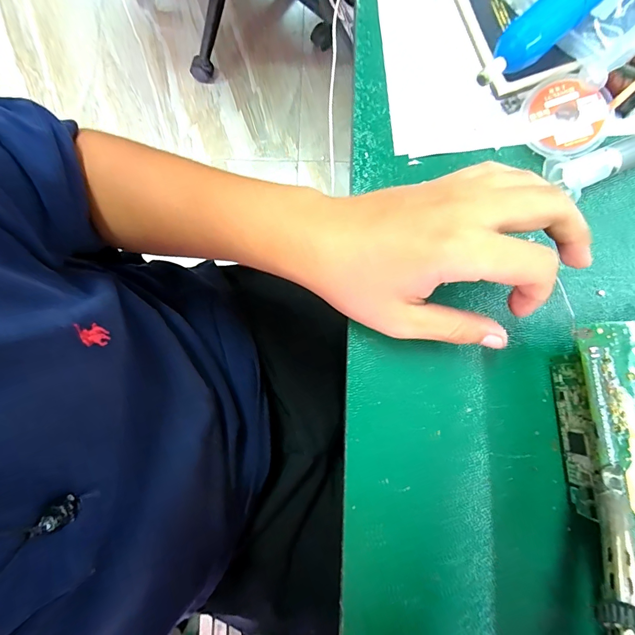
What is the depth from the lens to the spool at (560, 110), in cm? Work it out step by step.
Edge pixels: (521, 110), (609, 110)
True size across the view ≈ 5.6 cm
Size in the image = 609 − 521 = 88 px
Focal length ≈ 370 px
Distance from the camera = focal length × true size ÷ size in the image = 370 × 5.6 ÷ 88 = 23.5 cm
